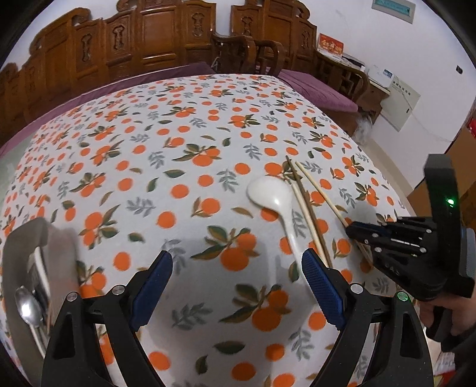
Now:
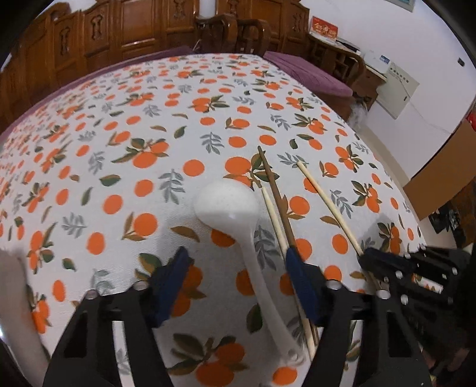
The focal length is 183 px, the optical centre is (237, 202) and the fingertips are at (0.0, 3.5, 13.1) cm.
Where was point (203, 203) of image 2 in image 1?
[254, 192]
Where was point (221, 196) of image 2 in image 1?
[267, 188]
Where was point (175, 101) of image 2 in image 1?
[216, 116]
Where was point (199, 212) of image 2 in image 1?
[253, 197]
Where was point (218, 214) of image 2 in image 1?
[267, 198]
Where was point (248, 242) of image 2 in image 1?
[287, 219]
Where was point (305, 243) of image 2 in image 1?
[323, 222]
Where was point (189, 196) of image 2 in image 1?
[242, 188]
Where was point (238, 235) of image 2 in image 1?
[281, 214]
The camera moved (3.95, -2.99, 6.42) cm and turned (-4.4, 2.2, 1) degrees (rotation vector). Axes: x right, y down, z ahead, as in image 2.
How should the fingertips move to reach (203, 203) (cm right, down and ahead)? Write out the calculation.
In image 1: (254, 192)
Lens distortion: small
Corrected for the turn = (254, 192) rotated by (4.4, -2.2, -1) degrees = (247, 178)
Parallax in x = 247 - 203 = 44 px
Pixels from centre = 247 - 237 = 10 px
Depth = (focal length * move right - pixels from centre * move ahead) / parallax = (183 * 3.95 - 10 * 6.42) / 44 = (722.85 - 64.2) / 44 = 658.65 / 44 = 15.0 cm
Right of the camera = (x - centre x) * depth / focal length = (203 - 237) * 15.0 / 183 = -2.8 cm
Down from the camera = (y - centre y) * depth / focal length = (203 - 202) * 15.0 / 183 = 0.1 cm
Offset = (right, down, depth) - fingertips = (-2.8, 0.1, 15.0) - (0.0, 3.5, 13.1) = (-2.8, -3.4, 1.9) cm
Between the fingers? no
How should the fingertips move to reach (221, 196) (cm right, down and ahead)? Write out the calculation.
In image 1: (267, 188)
Lens distortion: small
Corrected for the turn = (267, 188) rotated by (4.4, -2.2, -1) degrees = (260, 173)
Parallax in x = 260 - 221 = 39 px
Pixels from centre = 260 - 237 = 23 px
Depth = (focal length * move right - pixels from centre * move ahead) / parallax = (183 * 3.95 - 23 * 6.42) / 39 = (722.85 - 147.66) / 39 = 575.19 / 39 = 14.7 cm
Right of the camera = (x - centre x) * depth / focal length = (221 - 237) * 14.7 / 183 = -1.3 cm
Down from the camera = (y - centre y) * depth / focal length = (196 - 202) * 14.7 / 183 = -0.5 cm
Offset = (right, down, depth) - fingertips = (-1.3, -0.5, 14.7) - (0.0, 3.5, 13.1) = (-1.3, -4.0, 1.6) cm
Between the fingers? no
